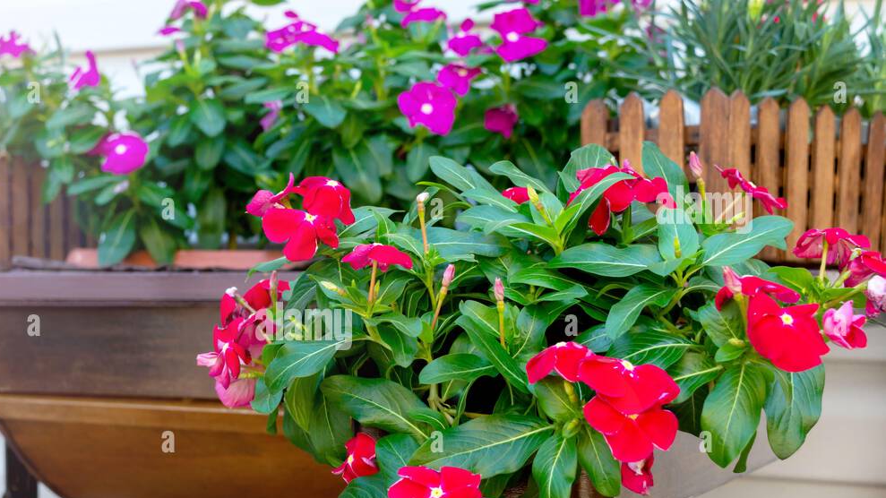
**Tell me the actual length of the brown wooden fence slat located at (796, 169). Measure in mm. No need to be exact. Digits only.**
100

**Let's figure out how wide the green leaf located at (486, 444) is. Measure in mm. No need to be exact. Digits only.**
26

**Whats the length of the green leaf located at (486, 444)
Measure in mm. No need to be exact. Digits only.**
65

